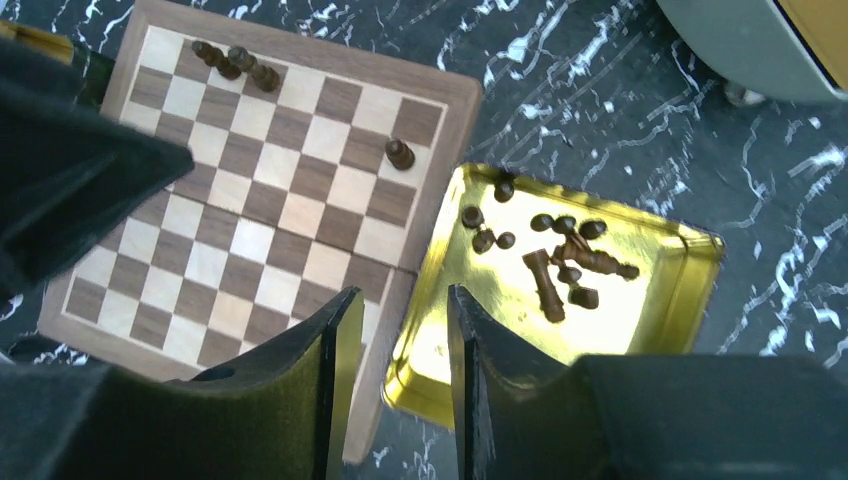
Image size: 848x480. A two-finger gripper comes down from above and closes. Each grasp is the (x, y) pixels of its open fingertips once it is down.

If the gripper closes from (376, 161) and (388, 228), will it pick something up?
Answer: No

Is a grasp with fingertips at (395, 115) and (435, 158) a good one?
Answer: No

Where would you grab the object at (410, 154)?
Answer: [[380, 173], [420, 138]]

